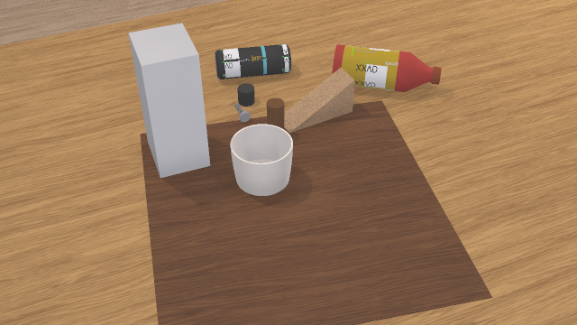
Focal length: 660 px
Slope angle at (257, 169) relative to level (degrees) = 89
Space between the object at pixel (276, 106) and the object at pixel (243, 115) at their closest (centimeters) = 3.9
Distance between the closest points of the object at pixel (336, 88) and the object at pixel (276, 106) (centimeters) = 0.5
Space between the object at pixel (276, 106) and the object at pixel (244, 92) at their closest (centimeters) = 7.3
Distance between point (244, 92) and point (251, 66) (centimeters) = 7.3
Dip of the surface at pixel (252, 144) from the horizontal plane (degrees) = 85
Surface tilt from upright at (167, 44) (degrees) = 90
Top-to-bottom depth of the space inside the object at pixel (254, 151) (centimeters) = 6.4
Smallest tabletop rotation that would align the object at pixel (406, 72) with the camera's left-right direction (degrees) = 11
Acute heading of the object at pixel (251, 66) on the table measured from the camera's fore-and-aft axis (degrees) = 80
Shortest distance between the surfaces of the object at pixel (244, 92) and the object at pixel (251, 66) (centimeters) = 4.2
